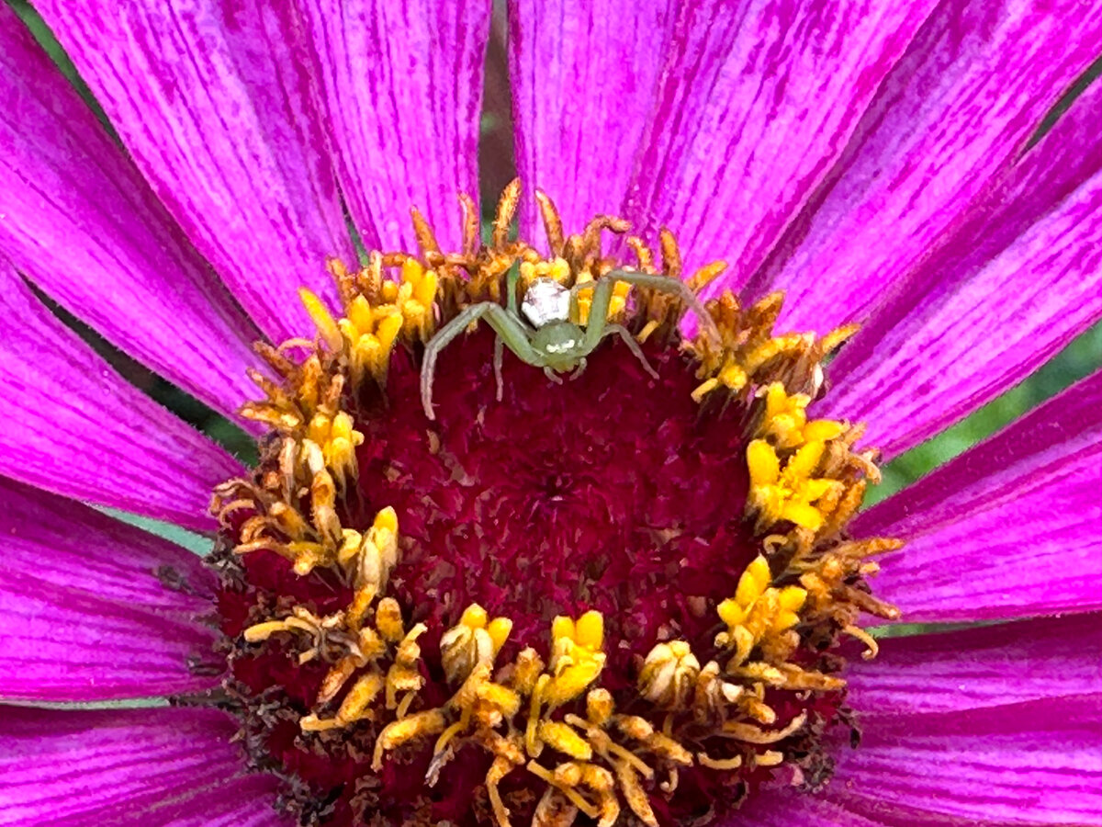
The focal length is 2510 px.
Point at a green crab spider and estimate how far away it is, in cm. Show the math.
Position in the image: (553, 326)
Edge pixels: (425, 353), (694, 296)
Size in the image = √((694 - 425)² + (353 - 296)²) = 275 px
Real size ≈ 1.2 cm
Distance = focal length × real size / size in the image = 2510 × 1.2 / 275 = 11.0 cm
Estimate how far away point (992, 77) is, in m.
0.117
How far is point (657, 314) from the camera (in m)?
0.115
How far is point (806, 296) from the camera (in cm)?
12.2
